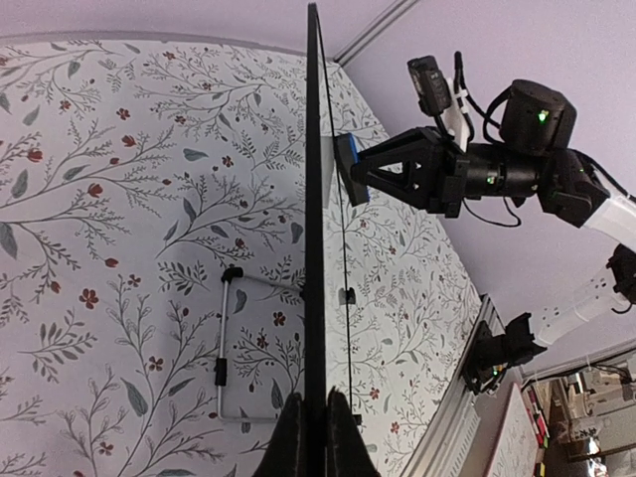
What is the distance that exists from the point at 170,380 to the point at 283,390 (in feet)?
0.392

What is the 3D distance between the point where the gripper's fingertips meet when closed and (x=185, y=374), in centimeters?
21.9

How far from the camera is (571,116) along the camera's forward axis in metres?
0.249

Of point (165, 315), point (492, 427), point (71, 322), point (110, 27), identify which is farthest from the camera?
point (492, 427)

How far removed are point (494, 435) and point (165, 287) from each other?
68.8cm

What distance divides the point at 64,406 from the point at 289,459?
0.784 feet

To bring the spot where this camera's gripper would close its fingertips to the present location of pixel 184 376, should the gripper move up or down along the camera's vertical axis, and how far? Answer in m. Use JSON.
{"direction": "down", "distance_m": 0.073}

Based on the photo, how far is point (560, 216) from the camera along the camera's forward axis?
0.986ft

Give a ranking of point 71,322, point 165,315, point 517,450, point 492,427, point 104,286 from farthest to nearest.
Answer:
1. point 517,450
2. point 492,427
3. point 165,315
4. point 104,286
5. point 71,322

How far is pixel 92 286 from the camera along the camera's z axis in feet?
0.794

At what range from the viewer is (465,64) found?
0.661 meters

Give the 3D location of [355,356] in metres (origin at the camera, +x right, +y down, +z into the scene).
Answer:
(0.051, 0.155, 0.408)

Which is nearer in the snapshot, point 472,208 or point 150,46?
point 150,46

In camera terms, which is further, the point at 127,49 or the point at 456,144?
the point at 127,49

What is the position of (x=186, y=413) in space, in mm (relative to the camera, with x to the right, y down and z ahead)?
(-111, 155, 249)

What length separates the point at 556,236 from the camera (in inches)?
25.66

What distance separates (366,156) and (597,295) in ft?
1.490

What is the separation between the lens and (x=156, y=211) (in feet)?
1.030

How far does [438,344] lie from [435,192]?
13.77 inches

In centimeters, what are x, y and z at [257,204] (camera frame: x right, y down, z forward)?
(-7.0, -3.6, 40.8)

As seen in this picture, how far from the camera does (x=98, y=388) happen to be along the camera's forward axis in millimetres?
211

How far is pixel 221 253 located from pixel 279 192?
0.135 m

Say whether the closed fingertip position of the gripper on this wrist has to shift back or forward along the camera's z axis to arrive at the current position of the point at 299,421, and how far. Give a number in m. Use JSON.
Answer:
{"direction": "back", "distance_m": 0.019}

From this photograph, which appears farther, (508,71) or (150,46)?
(508,71)

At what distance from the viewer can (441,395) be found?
0.494 m

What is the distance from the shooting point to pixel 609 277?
39.8 centimetres

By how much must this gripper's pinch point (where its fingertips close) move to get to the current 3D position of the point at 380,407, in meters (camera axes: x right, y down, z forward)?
(0.084, 0.175, 0.303)
